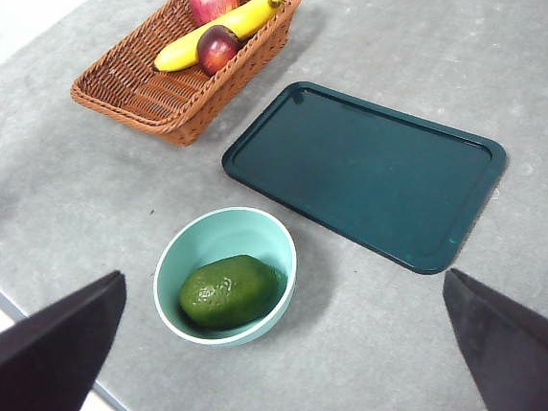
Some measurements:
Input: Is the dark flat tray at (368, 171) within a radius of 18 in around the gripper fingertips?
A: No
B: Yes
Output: B
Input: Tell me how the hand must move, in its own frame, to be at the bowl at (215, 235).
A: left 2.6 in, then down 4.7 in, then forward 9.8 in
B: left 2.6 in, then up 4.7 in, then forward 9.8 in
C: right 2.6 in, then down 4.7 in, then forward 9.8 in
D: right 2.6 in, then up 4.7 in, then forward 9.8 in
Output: A
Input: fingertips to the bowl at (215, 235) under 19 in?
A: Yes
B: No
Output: A
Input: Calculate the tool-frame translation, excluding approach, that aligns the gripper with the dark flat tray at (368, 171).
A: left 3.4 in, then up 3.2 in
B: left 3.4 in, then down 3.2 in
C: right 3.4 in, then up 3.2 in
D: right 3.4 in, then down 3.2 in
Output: D
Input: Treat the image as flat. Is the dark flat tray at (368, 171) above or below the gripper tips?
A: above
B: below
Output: A
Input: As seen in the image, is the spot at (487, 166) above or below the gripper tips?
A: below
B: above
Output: B
